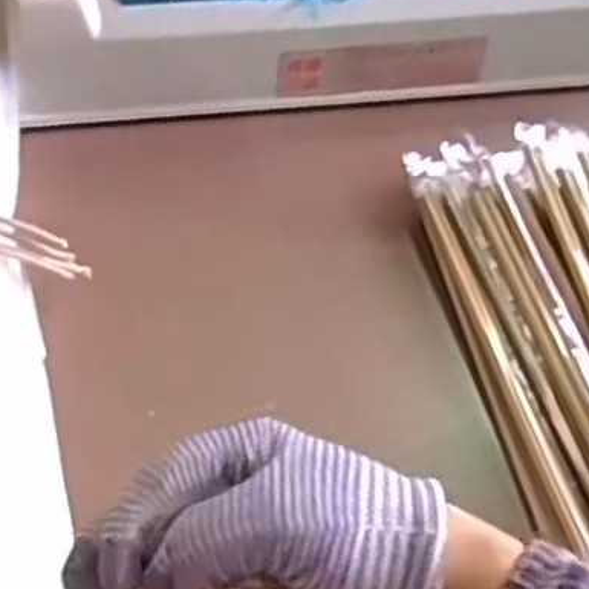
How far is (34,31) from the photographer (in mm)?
548

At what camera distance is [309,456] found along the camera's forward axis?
0.34 meters

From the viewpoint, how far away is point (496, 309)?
21.28 inches

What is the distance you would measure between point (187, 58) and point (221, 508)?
33.0 cm

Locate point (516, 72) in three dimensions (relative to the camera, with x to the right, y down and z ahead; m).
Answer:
(0.134, -0.135, 0.624)

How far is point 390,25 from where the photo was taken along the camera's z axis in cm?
59.9

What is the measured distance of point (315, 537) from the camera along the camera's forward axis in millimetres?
318

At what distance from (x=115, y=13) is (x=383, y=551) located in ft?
1.19

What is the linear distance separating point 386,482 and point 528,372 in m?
0.20

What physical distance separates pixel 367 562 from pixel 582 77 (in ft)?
1.34

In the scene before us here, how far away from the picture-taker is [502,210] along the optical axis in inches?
22.18

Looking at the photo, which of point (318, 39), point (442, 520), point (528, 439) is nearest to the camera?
point (442, 520)

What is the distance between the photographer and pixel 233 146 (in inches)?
23.65

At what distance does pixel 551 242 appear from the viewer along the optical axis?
0.55 metres

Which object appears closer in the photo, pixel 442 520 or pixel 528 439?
pixel 442 520

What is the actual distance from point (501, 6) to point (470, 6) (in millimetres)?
19

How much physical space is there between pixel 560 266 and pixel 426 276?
7.0 centimetres

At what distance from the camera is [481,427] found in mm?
519

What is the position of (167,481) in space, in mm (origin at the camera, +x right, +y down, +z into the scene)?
(-43, 63, 340)

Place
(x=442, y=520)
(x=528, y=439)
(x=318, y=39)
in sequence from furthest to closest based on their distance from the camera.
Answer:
(x=318, y=39), (x=528, y=439), (x=442, y=520)

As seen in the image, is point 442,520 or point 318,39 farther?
point 318,39

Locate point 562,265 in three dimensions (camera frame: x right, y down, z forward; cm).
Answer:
(13.9, -1.5, 54.2)
